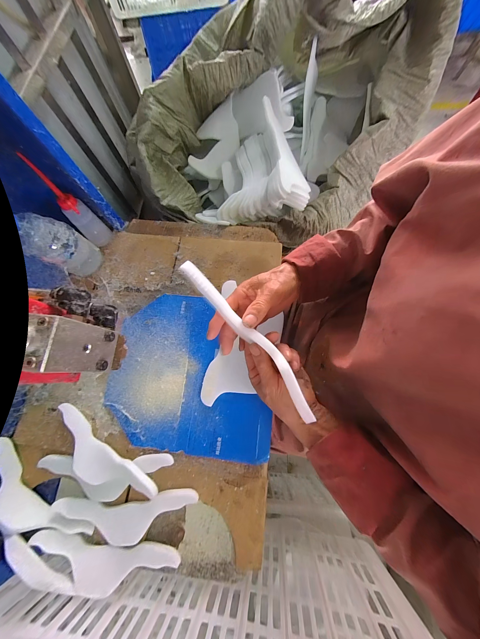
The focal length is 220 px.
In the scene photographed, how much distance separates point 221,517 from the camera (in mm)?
372

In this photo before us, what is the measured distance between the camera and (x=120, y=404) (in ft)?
1.373

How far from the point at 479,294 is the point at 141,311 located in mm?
490

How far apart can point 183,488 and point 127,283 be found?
1.391ft

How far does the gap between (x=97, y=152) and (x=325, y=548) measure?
1228 millimetres

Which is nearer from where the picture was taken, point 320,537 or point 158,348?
point 158,348

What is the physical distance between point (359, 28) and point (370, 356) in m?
0.743

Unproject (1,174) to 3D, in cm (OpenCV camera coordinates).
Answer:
(-42.0, -25.6, 38.0)

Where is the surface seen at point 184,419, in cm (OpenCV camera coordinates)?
(-10.5, 18.8, 40.6)

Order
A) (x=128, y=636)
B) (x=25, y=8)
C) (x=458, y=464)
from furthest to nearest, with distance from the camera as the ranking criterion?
1. (x=25, y=8)
2. (x=128, y=636)
3. (x=458, y=464)

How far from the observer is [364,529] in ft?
0.786

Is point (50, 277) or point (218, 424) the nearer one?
point (218, 424)

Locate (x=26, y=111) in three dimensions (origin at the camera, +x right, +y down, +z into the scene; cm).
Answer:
(-30.5, -29.8, 30.8)

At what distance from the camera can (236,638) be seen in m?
0.284

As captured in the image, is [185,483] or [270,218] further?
[270,218]

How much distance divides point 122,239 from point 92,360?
45.1cm

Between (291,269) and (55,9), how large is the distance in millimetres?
797

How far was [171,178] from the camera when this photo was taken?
0.571 meters

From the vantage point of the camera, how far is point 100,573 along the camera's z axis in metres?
0.340

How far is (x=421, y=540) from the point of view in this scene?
21.3cm

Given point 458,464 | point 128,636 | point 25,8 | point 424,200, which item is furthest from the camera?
point 25,8

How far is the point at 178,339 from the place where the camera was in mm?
442

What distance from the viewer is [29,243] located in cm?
36.9
